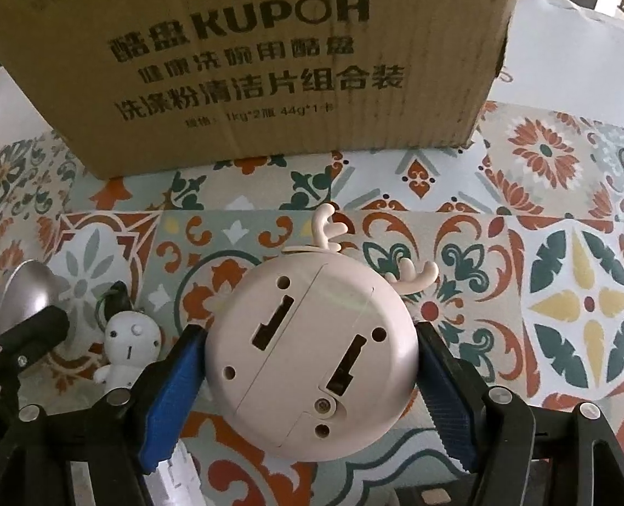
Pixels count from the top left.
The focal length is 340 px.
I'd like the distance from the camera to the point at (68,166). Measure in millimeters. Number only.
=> 205
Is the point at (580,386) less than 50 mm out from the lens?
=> No.
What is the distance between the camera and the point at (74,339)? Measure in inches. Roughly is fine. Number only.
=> 6
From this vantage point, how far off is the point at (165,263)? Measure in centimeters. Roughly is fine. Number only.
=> 16
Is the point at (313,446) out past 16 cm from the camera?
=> No.
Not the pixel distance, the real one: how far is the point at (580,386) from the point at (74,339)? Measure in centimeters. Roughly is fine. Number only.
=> 26
